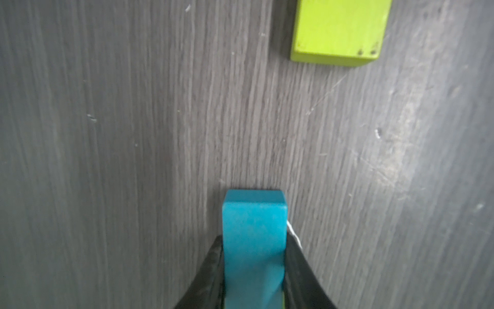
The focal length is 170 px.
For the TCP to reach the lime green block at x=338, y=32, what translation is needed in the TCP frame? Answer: 2.9 centimeters to the right, then 9.4 centimeters up, then 0.6 centimeters forward
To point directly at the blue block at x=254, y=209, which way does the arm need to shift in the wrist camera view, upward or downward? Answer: up
